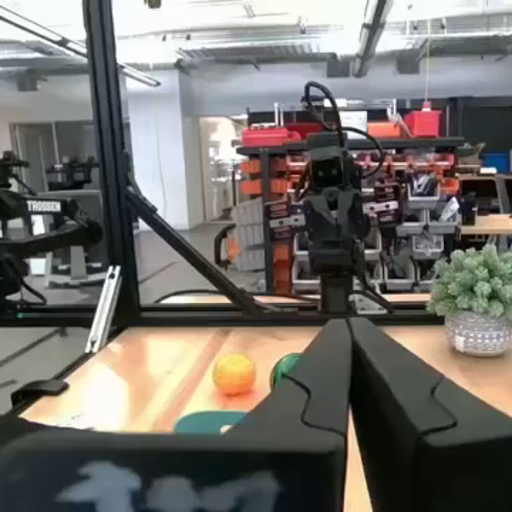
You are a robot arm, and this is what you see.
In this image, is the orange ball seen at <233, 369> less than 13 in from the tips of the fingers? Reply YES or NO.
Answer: NO.
